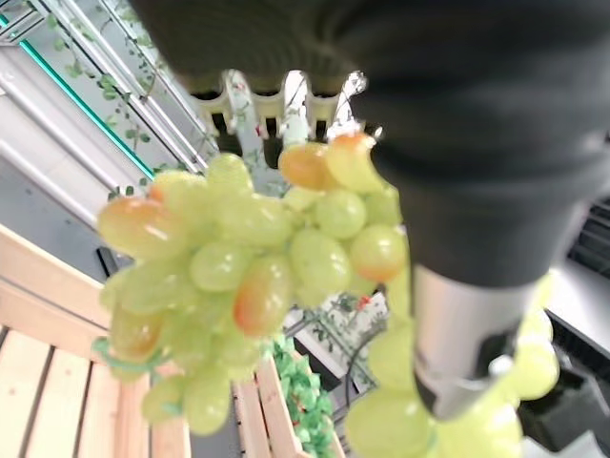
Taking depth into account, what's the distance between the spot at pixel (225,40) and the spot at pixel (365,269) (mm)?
75 mm
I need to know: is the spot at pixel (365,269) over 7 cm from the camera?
yep
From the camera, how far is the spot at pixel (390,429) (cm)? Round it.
10 cm
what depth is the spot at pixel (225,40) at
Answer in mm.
70 mm
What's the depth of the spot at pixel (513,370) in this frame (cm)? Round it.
10 cm
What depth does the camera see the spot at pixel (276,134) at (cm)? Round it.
17 cm
